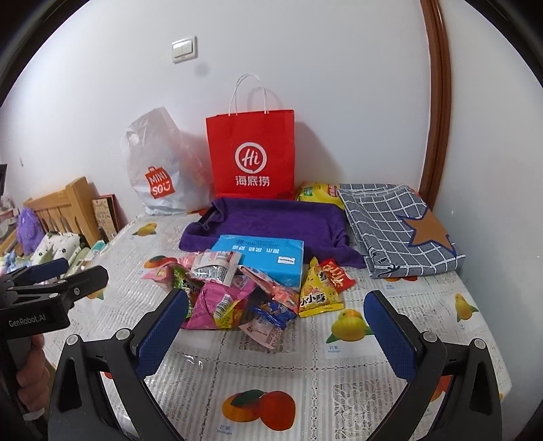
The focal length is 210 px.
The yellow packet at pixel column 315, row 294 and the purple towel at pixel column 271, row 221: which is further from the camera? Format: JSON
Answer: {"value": "purple towel"}
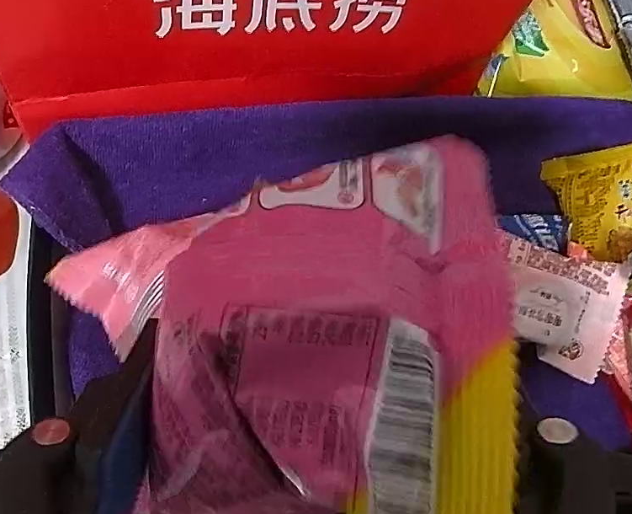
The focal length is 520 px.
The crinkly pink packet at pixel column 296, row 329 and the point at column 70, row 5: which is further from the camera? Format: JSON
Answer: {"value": "point at column 70, row 5"}
